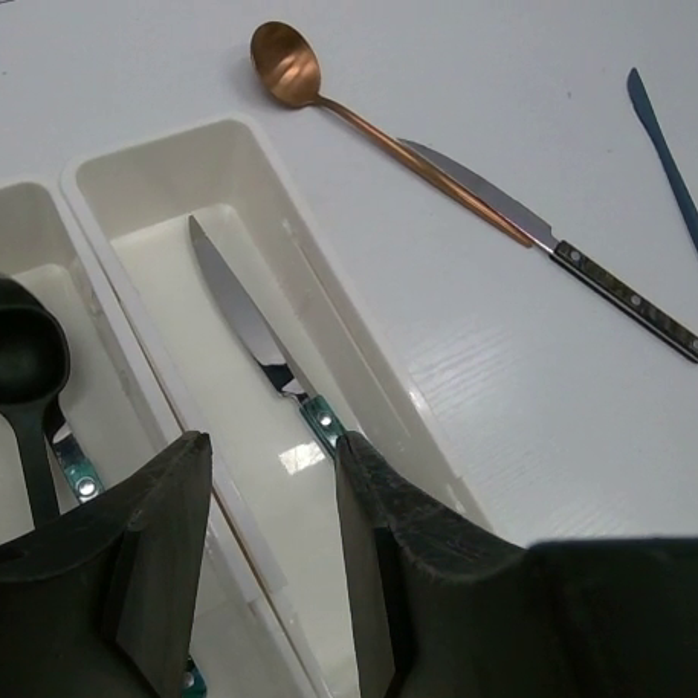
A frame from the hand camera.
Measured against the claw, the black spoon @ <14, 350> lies left.
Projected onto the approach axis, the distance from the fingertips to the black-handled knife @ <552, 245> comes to 21.3 centimeters.
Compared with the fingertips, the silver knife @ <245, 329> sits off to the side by 2.0 centimeters to the left.
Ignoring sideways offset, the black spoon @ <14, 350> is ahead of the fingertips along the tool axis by 9.1 centimeters.
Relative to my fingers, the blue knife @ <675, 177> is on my right.
